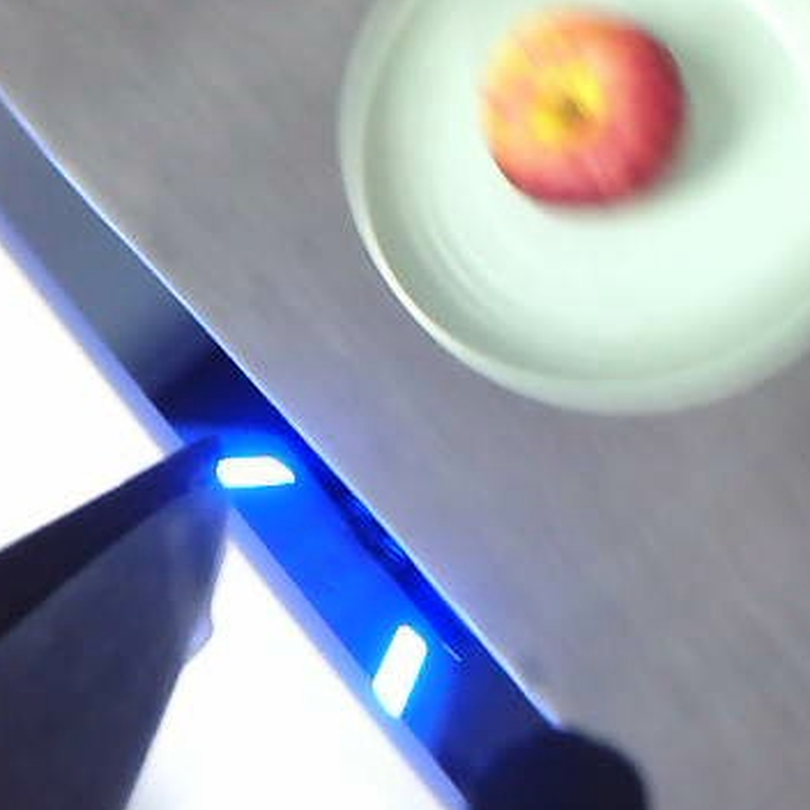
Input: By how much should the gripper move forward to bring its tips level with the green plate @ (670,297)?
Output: Roughly 23.9 cm.
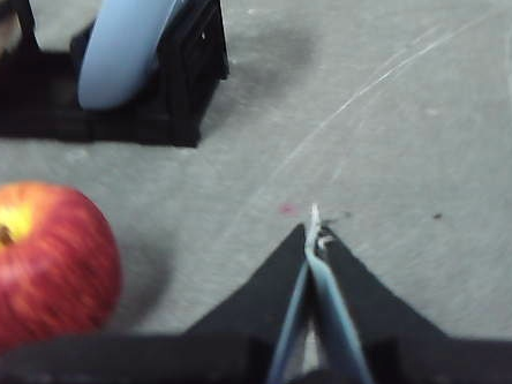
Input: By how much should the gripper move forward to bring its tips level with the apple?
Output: Roughly 5.9 cm.
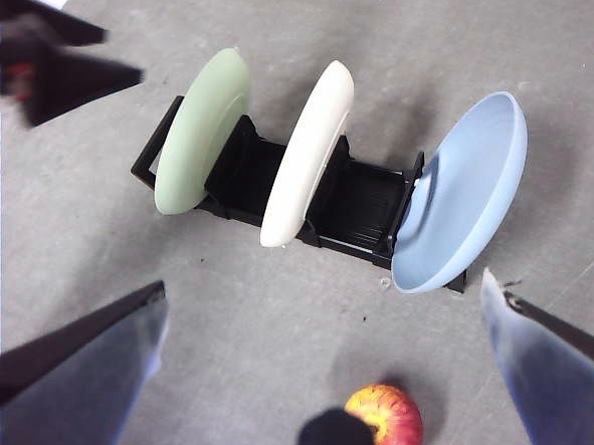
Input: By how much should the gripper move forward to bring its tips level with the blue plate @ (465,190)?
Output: Roughly 28.3 cm.
